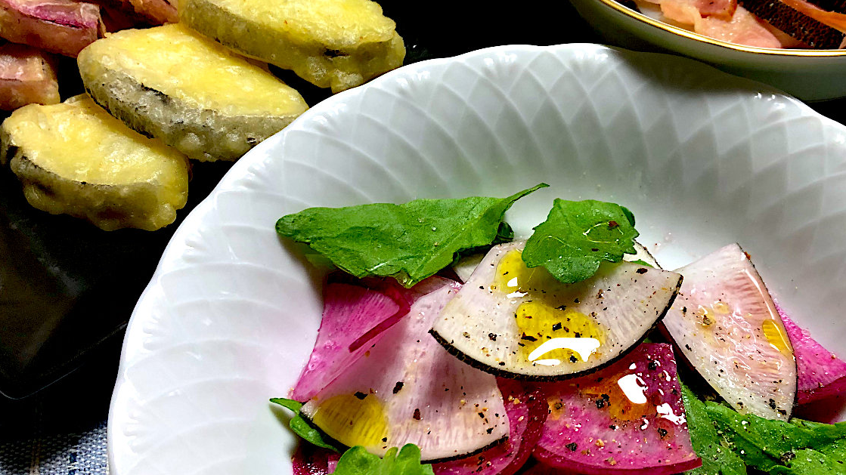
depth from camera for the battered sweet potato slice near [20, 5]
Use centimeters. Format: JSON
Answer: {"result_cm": 27.7}
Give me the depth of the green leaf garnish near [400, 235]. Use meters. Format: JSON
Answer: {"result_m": 0.228}
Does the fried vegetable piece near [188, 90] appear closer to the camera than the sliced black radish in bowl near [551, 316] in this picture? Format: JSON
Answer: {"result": false}
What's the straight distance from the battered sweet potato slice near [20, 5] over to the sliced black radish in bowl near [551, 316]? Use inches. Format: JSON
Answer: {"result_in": 6.6}
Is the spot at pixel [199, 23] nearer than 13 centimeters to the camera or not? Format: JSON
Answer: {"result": false}
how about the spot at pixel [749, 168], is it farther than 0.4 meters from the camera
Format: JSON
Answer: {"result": false}
